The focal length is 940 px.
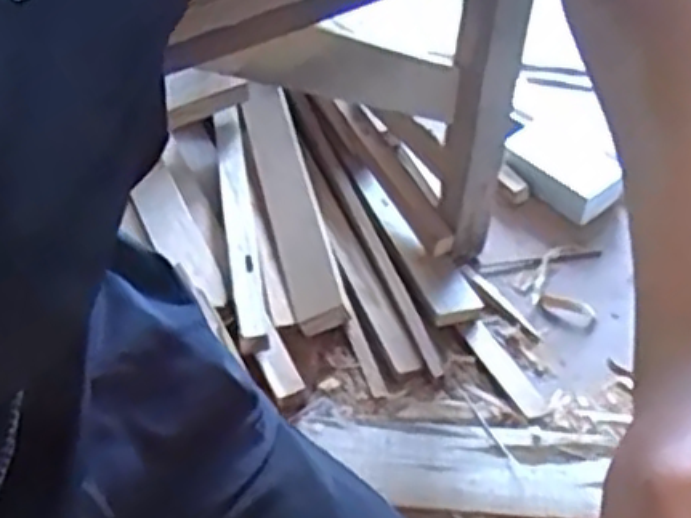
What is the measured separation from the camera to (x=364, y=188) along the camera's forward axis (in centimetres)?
152.3

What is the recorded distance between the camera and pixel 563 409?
4.266 feet

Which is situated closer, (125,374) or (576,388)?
(125,374)

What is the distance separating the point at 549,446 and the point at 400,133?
54.6 cm

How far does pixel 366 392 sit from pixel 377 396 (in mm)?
18

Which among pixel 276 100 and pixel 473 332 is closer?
pixel 473 332

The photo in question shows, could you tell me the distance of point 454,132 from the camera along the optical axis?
1328 mm

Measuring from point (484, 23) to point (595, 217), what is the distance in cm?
47.7

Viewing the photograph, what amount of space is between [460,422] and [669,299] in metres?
1.02

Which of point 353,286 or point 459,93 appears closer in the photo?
point 459,93

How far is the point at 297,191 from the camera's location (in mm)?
1527

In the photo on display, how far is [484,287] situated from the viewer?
1.44 m

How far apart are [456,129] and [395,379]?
35.8cm

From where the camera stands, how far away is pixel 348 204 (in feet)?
4.95

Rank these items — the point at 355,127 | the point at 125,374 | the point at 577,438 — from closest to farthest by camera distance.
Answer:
the point at 125,374
the point at 577,438
the point at 355,127

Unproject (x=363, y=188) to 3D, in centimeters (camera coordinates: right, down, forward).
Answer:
(2.8, -11.3, 152.4)

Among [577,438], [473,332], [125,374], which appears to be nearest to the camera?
[125,374]

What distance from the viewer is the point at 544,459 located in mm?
1236

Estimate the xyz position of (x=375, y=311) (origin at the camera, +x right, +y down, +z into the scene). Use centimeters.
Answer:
(4.5, 7.8, 138.4)

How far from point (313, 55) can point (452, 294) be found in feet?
1.52

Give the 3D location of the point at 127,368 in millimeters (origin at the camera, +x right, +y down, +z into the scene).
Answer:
(-98, 49, 417)

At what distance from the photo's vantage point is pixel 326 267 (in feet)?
4.71

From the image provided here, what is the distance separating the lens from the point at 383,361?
1.33 metres
